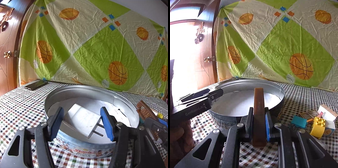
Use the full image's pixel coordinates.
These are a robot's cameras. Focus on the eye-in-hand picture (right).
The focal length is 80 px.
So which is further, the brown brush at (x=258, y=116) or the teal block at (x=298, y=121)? teal block
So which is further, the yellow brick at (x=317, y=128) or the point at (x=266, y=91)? point at (x=266, y=91)
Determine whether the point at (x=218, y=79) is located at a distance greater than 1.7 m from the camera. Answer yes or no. no
